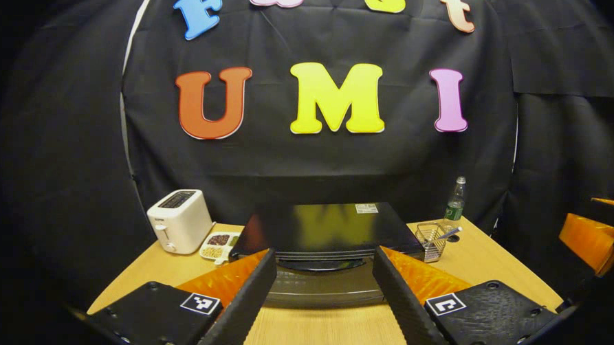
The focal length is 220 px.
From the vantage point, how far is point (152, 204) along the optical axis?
0.778m

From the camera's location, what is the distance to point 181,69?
2.188ft

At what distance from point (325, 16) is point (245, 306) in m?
0.902

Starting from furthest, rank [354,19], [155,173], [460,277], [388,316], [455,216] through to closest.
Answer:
[155,173] → [354,19] → [455,216] → [460,277] → [388,316]

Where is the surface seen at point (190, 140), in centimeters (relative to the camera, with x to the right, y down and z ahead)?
(-43.9, -12.7, 73.5)

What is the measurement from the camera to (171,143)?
28.49 inches

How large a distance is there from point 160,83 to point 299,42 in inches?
22.56

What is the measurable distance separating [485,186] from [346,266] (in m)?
0.803

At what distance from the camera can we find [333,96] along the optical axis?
71.0 centimetres

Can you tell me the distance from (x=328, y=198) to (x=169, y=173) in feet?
2.053

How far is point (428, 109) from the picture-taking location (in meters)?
0.676

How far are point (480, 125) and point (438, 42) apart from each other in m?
0.413

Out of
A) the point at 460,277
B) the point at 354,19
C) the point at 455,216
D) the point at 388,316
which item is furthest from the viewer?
the point at 354,19

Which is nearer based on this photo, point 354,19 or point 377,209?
point 377,209

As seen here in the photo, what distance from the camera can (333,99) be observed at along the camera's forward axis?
2.339ft

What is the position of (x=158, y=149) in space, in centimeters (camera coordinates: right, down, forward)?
(-58.5, -8.9, 71.4)

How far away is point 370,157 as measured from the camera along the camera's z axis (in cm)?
73.8

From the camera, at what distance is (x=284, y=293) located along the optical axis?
1.112ft

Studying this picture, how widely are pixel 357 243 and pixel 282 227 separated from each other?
0.137 metres

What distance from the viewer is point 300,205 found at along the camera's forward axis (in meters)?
0.481

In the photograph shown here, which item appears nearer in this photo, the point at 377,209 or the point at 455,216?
the point at 377,209

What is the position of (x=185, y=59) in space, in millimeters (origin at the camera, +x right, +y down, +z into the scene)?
(-495, -484, 657)

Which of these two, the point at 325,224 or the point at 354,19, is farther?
the point at 354,19
